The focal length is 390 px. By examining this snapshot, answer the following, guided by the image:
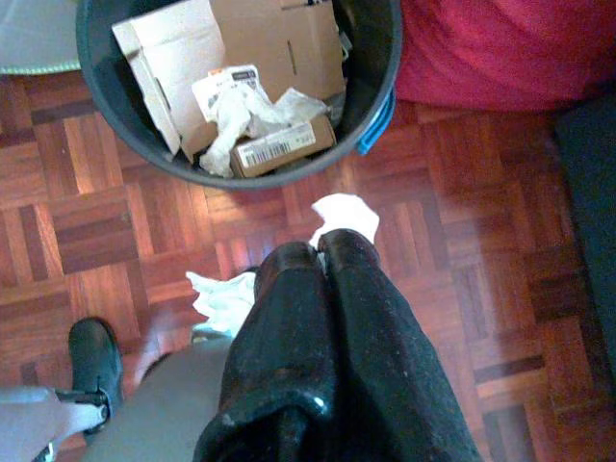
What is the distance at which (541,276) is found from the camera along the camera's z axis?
0.676m

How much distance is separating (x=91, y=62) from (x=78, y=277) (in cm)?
39.7

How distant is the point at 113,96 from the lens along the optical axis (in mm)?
386

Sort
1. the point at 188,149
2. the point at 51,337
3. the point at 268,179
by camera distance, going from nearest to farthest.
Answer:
the point at 268,179
the point at 188,149
the point at 51,337

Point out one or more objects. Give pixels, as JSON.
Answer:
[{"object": "white tissue", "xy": [343, 215]}]

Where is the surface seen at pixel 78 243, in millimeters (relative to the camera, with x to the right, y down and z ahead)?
(-373, 29, 638)

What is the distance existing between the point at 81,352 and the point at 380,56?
61.7cm

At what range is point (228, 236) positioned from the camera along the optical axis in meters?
0.648

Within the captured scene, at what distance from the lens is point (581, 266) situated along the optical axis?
2.233 feet

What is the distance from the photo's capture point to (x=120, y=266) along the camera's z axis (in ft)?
2.083

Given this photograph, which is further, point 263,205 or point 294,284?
point 263,205

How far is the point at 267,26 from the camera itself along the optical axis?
1.522ft

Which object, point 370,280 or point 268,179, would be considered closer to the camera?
point 370,280

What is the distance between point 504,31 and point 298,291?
51.1 centimetres

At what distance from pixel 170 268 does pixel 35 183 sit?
262 millimetres

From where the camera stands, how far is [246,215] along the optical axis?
65.1 cm

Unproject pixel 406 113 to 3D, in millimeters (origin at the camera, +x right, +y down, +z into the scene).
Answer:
(175, -193, 660)

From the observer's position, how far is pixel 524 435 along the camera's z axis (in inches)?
26.78
